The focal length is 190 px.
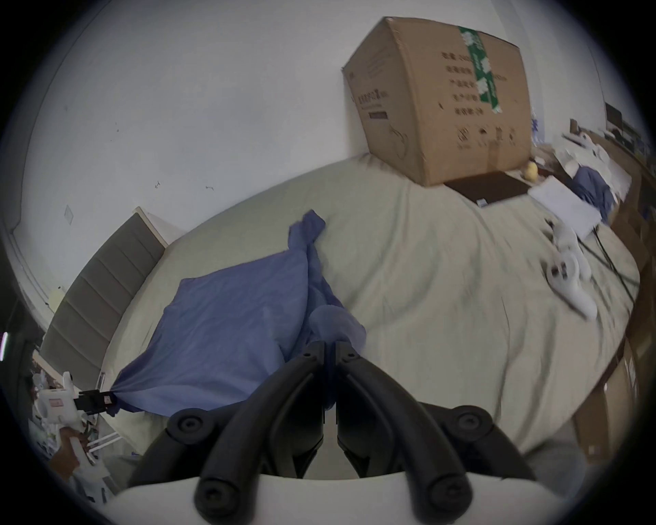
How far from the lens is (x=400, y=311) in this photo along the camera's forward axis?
0.255 m

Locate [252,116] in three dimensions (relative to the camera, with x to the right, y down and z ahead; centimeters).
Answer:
(-38.4, -74.5, 76.2)

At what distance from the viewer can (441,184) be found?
1.556 ft

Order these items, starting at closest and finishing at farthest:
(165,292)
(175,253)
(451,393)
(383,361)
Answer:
(451,393)
(383,361)
(165,292)
(175,253)

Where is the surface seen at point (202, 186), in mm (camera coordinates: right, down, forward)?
(-749, -455, 949)

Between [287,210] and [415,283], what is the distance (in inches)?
19.93

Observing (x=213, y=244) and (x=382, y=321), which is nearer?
(x=382, y=321)

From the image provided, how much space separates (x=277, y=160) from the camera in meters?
0.938

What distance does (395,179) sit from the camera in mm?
575

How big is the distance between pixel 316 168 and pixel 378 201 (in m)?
0.648

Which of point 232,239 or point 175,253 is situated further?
point 175,253

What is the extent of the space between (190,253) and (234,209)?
0.345 metres

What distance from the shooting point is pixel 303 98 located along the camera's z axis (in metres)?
0.739

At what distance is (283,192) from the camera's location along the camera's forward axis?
0.826m

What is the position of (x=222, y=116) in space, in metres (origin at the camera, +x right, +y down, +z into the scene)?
(-0.545, -0.762, 0.723)

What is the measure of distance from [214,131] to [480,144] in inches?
46.24

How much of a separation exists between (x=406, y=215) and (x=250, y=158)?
2.962 ft

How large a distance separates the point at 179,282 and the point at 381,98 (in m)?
0.945

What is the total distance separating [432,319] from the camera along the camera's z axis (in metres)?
0.230

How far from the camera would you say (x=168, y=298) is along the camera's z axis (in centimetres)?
51.2

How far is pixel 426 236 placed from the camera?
0.341 m

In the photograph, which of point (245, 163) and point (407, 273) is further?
point (245, 163)

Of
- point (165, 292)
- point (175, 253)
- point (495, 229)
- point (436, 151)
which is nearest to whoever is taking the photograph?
point (495, 229)
